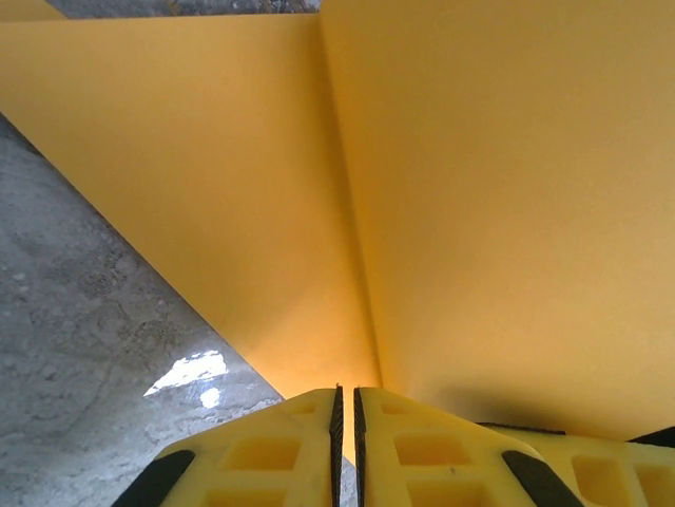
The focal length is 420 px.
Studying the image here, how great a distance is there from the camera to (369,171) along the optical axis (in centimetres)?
11.4

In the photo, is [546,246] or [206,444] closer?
[206,444]

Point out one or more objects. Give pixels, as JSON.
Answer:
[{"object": "folded orange paper", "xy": [474, 210]}]

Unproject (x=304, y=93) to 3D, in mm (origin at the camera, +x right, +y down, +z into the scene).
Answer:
(-10, -43, 110)

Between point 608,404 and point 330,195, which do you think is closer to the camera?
point 608,404

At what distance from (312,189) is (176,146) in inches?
1.58

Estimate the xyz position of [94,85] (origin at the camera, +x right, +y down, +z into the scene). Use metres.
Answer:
(-0.046, -0.031, 0.076)

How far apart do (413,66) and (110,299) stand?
0.082 meters

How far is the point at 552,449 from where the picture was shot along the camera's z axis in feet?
0.302

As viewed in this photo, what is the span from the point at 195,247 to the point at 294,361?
0.048m

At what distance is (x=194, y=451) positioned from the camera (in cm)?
6.3

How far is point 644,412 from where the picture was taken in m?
0.087

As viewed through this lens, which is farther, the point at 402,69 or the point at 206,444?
the point at 402,69

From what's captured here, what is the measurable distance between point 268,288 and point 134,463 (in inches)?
2.01

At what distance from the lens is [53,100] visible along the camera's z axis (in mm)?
72

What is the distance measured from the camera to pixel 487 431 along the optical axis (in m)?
0.068

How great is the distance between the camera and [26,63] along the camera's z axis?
0.223 feet

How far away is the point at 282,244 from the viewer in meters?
0.113
